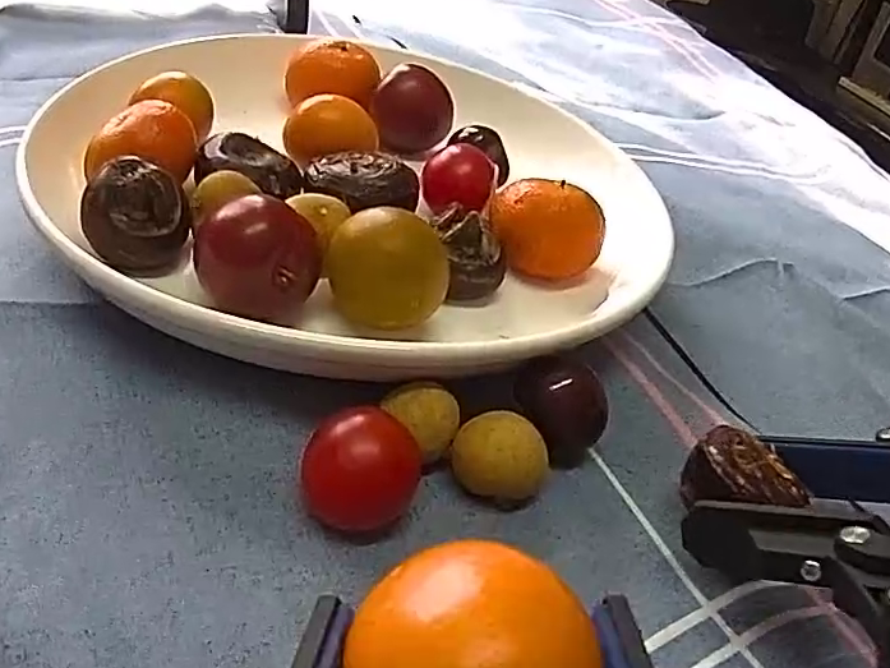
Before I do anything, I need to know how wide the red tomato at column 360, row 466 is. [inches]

1.1 inches

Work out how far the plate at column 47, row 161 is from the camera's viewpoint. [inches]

9.8 inches

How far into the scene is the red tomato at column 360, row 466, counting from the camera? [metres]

0.188 metres

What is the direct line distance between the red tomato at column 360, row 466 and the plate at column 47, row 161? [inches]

7.0 inches

